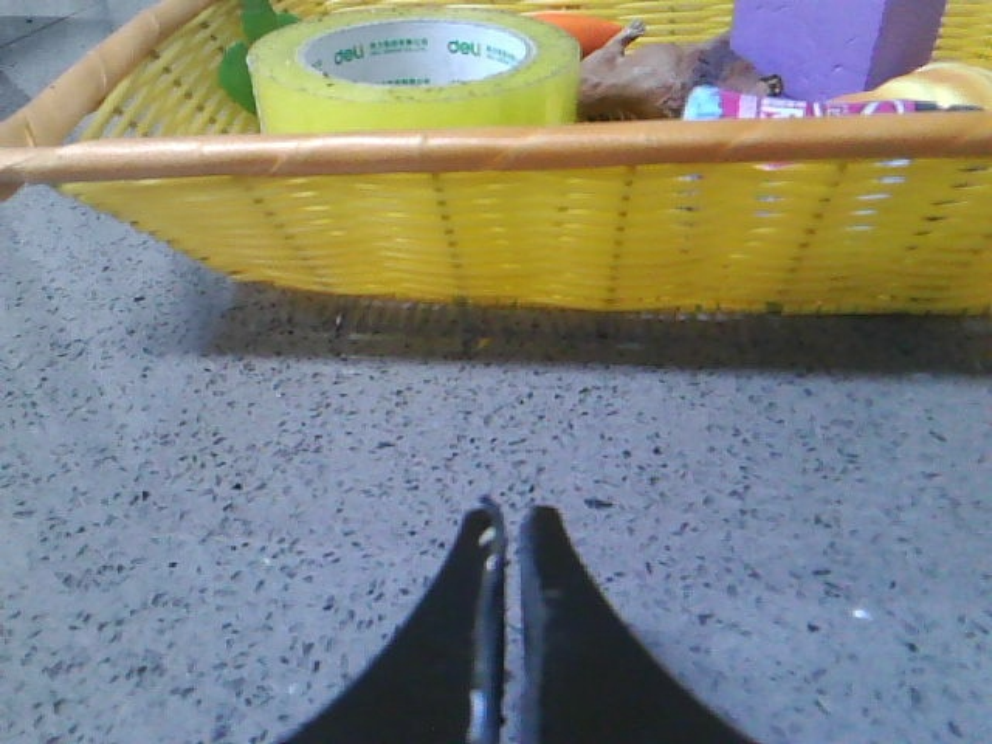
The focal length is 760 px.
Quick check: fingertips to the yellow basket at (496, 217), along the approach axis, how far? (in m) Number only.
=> 0.087
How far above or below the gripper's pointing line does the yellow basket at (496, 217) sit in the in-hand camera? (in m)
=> 0.037 up
